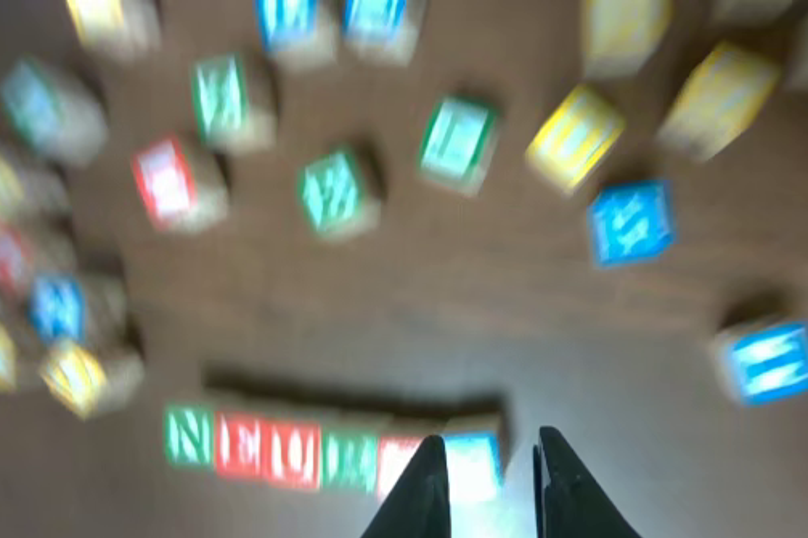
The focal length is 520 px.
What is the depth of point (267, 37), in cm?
26.9
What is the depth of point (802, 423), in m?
0.261
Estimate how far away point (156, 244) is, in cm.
31.5
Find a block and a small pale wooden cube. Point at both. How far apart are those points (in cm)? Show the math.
Block: at (728, 89), depth ≈ 23.4 cm
Small pale wooden cube: at (53, 106), depth ≈ 28.9 cm
Offset across the image ≈ 35.1 cm
Depth offset = 28.9 - 23.4 = 5.5 cm
Total distance = √(offset across the image² + depth offset²) = √(35.1² + 5.5²) = 35.5 cm
